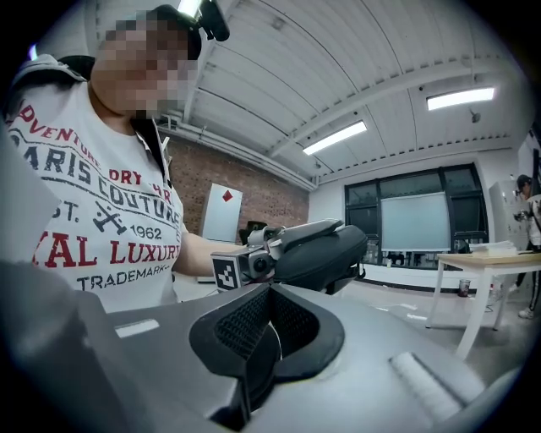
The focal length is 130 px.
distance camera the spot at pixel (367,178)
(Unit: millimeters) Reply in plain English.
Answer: Seen from the camera, the spot at pixel (367,178) lies at a depth of 2836 millimeters.
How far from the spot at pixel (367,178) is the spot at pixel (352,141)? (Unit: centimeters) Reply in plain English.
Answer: The actual distance between the spot at pixel (352,141) and the spot at pixel (367,178) is close to 124.0 centimeters.
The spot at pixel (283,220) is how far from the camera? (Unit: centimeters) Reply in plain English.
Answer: Looking through the camera, the spot at pixel (283,220) is about 347.3 centimeters away.
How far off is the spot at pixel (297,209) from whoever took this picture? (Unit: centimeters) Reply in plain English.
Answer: The range from the camera to the spot at pixel (297,209) is 380.1 centimeters.
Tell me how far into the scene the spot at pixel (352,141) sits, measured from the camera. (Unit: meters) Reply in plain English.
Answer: Along the camera's viewing axis, the spot at pixel (352,141) is 2.115 meters out.
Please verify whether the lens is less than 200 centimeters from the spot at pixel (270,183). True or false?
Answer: false
